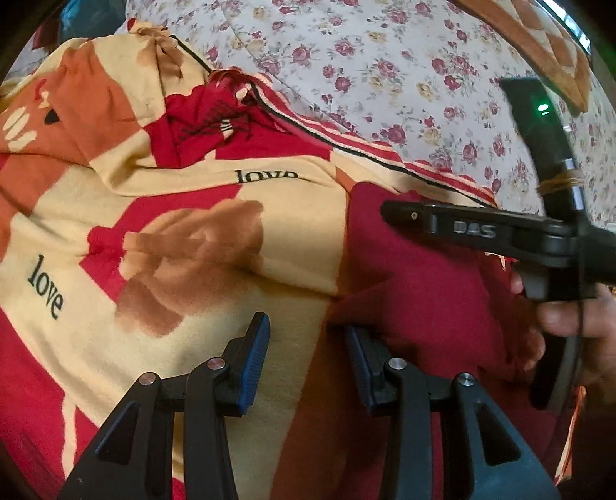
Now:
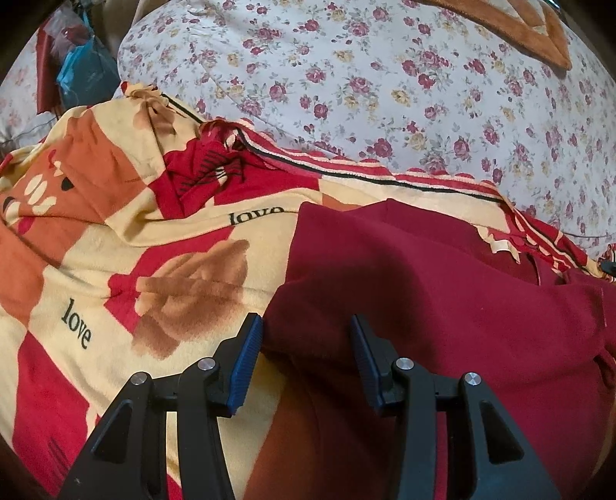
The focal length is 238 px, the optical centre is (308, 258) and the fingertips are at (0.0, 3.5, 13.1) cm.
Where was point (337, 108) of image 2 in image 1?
[360, 85]
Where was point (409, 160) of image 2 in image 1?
[420, 152]
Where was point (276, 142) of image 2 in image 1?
[290, 105]
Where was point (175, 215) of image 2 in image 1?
[170, 164]
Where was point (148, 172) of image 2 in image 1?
[146, 113]
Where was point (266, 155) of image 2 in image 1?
[279, 116]
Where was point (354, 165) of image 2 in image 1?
[366, 144]
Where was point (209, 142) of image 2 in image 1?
[219, 91]
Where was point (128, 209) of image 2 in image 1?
[118, 152]
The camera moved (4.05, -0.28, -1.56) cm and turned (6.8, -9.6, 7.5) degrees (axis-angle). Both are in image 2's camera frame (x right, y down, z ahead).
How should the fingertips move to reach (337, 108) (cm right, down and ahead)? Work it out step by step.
Match in image 1: (360, 85)
Lens distortion: large, but it has little effect on this depth
Without the rotation = (360, 85) rotated by (-6.8, 9.6, -7.5) degrees = (377, 111)
Parallax in x = 377 − 337 = 40 px
Pixels from centre = 377 − 308 = 69 px
Depth = (focal length × move right − pixels from centre × move ahead) / parallax = (238 × 4.05 − 69 × (-1.56)) / 40 = (963.9 − (-107.64)) / 40 = 1071.54 / 40 = 26.8 cm
Right of the camera ≈ 3.9 cm
Down from the camera ≈ -19.8 cm
From the fingertips = (right, down, depth) − fingertips = (3.9, -19.8, 26.8) − (0.0, 3.5, 13.1) = (3.9, -23.3, 13.7) cm
Between the fingers? no
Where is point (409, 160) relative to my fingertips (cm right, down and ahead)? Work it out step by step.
Match in image 1: (420, 152)
Lens distortion: too large to triangulate
Estimated depth ≈ 26.7 cm
Right of the camera ≈ 13.1 cm
Down from the camera ≈ -12.5 cm
From the fingertips = (right, down, depth) − fingertips = (13.1, -12.5, 26.7) − (0.0, 3.5, 13.1) = (13.1, -16.0, 13.6) cm
Between the fingers? no
